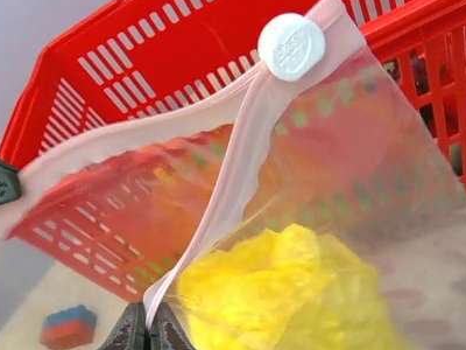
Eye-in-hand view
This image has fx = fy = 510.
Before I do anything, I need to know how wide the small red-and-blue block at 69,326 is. 0.047 metres
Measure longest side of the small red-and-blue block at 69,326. 0.072 metres
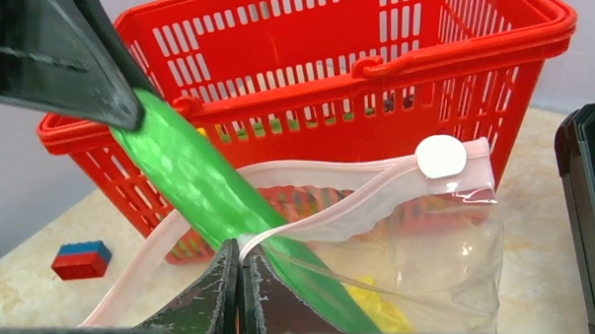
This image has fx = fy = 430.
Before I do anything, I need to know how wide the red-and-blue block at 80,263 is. 0.049 metres
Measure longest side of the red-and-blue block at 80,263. 0.075 metres
